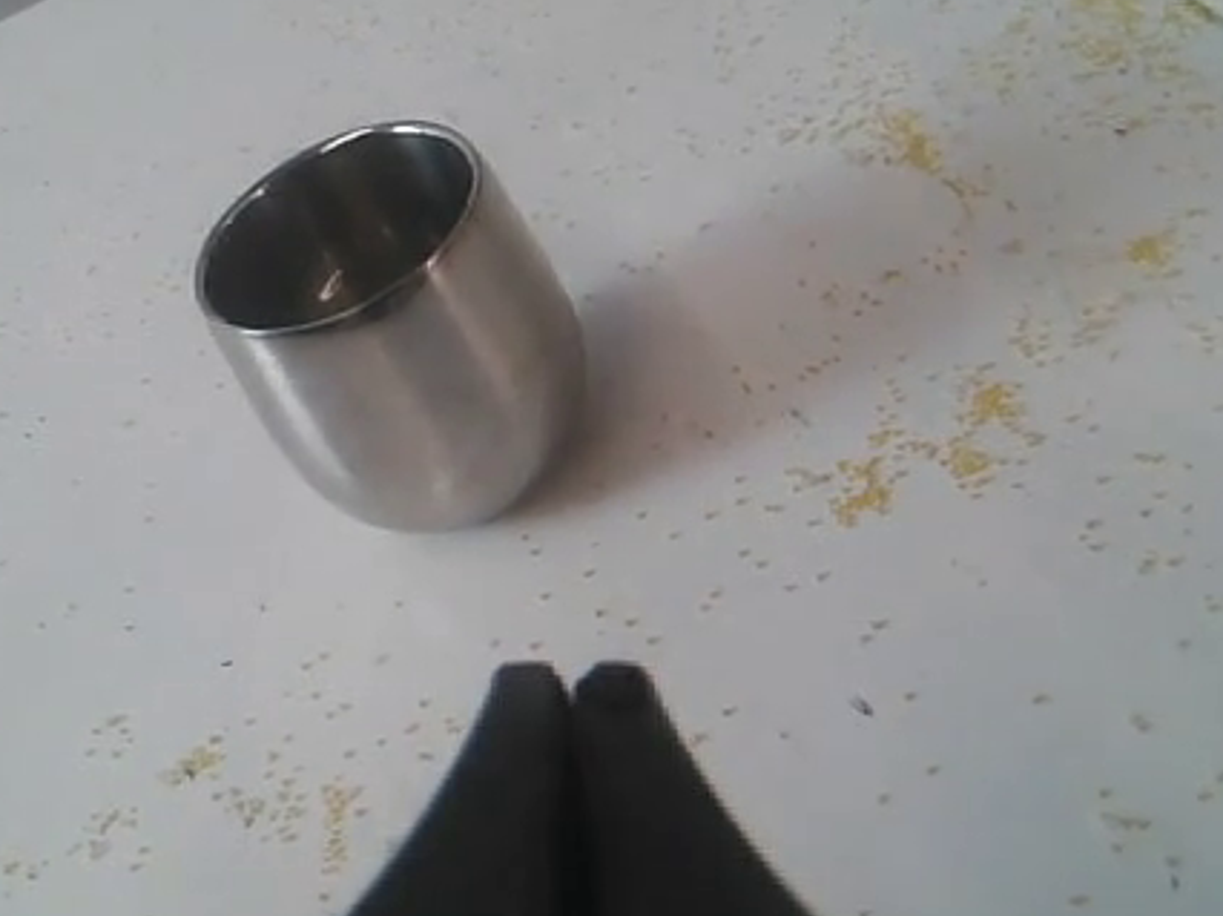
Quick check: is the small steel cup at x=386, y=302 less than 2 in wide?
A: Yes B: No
B: No

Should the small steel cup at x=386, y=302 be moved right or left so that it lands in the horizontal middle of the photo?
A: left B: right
B: right

